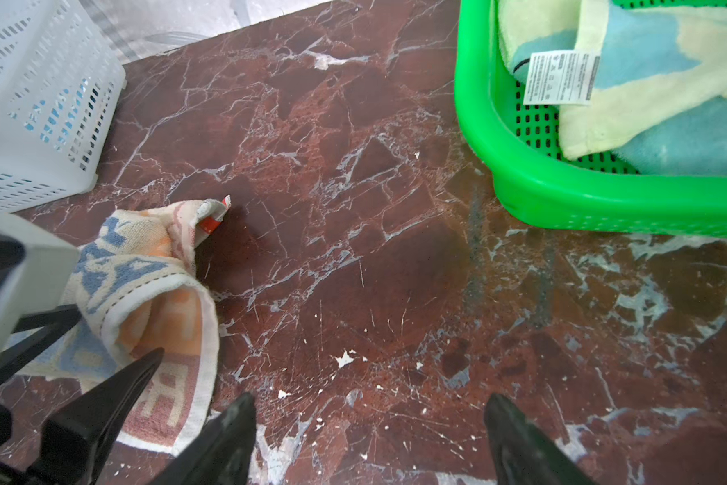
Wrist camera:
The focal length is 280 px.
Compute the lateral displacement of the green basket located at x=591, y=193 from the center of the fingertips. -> 0.083 m to the right.
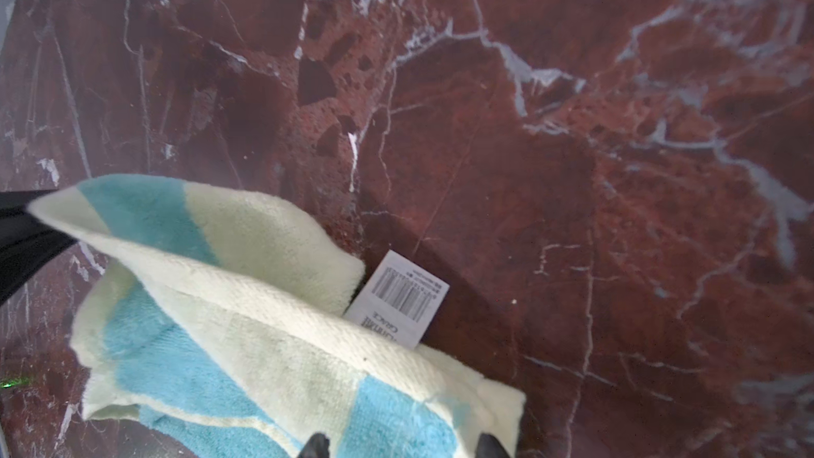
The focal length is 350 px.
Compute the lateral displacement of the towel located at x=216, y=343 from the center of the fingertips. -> 0.067 m to the left.
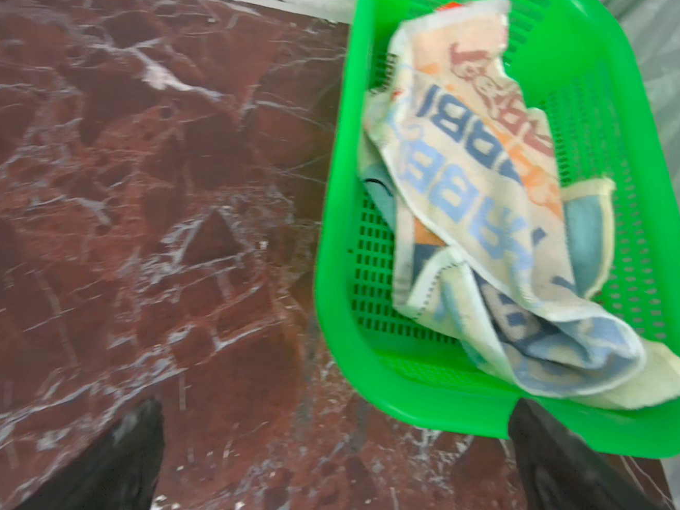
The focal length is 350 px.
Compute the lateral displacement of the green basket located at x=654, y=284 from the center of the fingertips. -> 0.236 m to the right.
